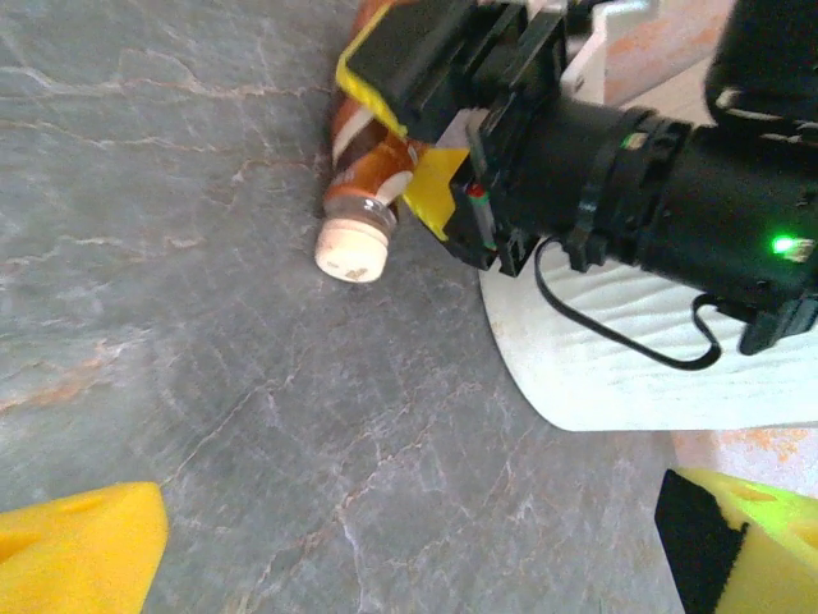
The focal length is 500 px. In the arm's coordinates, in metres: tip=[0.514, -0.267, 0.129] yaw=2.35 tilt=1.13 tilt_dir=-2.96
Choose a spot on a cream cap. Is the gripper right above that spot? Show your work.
Cream cap: at (354, 251)
Where the gripper would land: (150, 504)
Offset right in the image ~ 0.061 m
Offset up in the image ~ 0.107 m
Image right, in the arm's axes = (cos(yaw), sin(yaw)) = (cos(2.35), sin(2.35)) = (-0.703, 0.711)
Image up, in the arm's axes = (-sin(yaw), cos(yaw)) = (-0.711, -0.703)
Move = offset right * image right + offset up * image up = 0.061 * (-0.703, 0.711) + 0.107 * (-0.711, -0.703) = (-0.119, -0.032) m
Target = tip + move = (0.514, -0.267) + (-0.119, -0.032) = (0.395, -0.299) m
Distance to move = sqrt((-0.119)**2 + (-0.032)**2) = 0.123 m
Lined up (within 0.02 m)? 0.123 >= 0.02, so no
